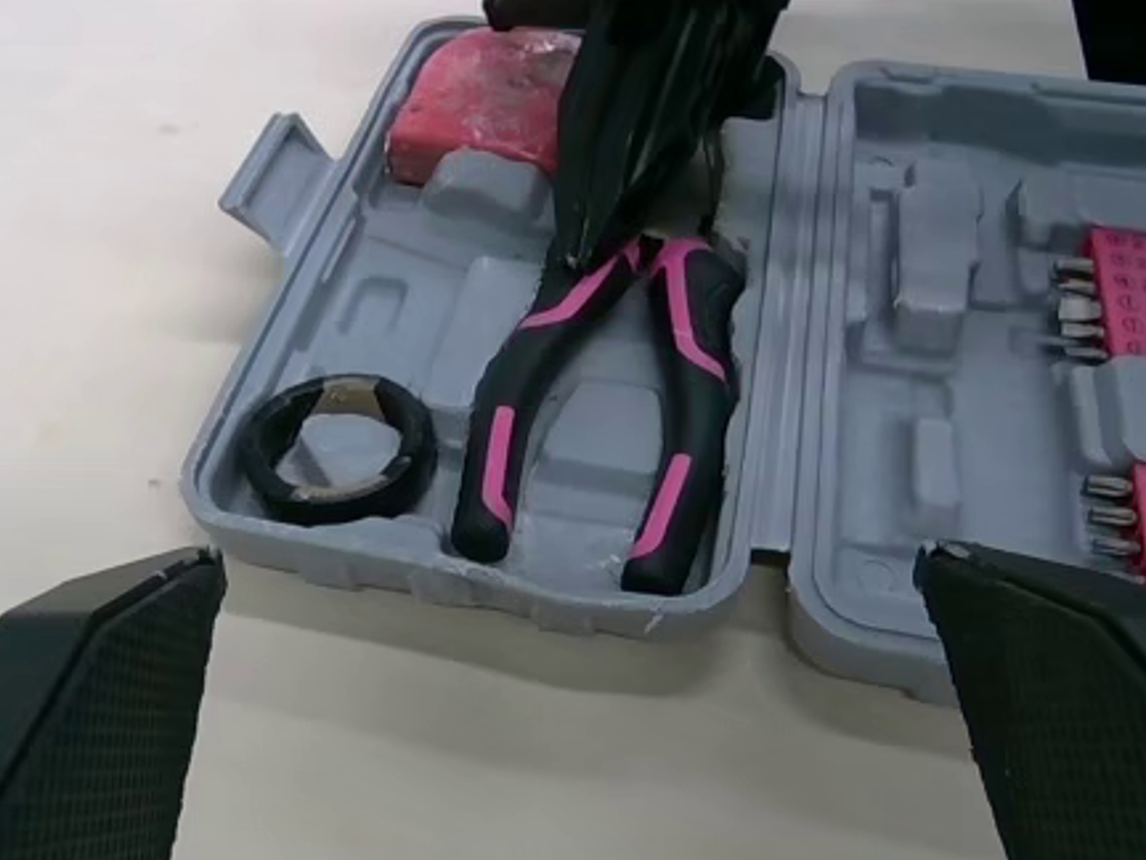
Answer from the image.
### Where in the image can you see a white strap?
No white strap in view, so I can't say.

### Find the black tape roll. Give the pixel, then the depth in inches.
(279, 441), 9 inches

